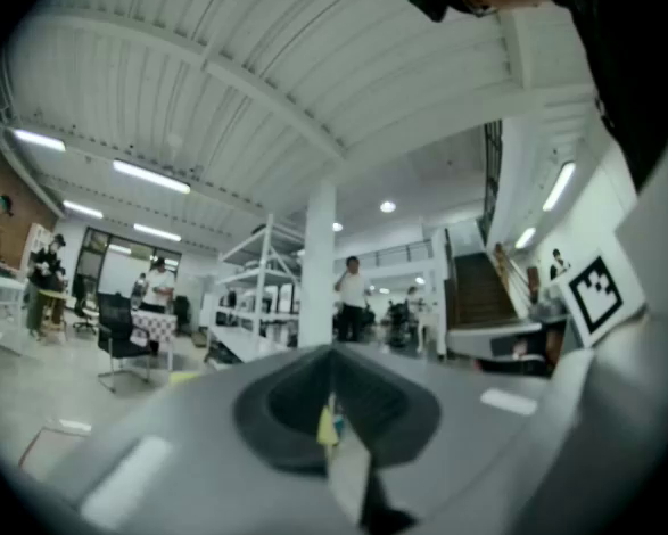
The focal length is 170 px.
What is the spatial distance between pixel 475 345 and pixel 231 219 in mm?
4180

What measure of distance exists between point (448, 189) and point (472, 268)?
326.1 cm

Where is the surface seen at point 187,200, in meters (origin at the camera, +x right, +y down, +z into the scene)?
(-2.867, -1.284, 2.580)

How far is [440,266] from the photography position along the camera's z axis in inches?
107.38

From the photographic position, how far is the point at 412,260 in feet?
23.039

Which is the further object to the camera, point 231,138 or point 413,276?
point 413,276

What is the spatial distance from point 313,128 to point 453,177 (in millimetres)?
6494

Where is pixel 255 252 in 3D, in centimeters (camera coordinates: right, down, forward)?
(-111.0, -21.3, 228.2)

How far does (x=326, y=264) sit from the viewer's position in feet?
5.745

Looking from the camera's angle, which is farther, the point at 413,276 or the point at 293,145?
the point at 413,276

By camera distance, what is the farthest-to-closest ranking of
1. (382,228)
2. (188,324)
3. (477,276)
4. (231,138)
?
(382,228) → (477,276) → (188,324) → (231,138)

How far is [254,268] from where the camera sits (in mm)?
2055

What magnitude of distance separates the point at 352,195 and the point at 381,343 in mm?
5107

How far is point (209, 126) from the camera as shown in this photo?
1.293m

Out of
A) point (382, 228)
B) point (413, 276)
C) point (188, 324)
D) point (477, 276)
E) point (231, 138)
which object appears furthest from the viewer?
point (382, 228)

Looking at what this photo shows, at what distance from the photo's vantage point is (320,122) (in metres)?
1.411

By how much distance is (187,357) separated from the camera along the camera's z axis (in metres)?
2.299

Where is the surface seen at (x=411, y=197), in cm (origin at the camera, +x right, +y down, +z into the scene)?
(331.7, -296.6, 665.1)

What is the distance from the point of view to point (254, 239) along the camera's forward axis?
5.763 feet

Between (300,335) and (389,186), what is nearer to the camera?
(300,335)

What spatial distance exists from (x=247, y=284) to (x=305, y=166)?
1.834 m

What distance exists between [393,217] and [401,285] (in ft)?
10.300

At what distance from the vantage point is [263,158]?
1.865m
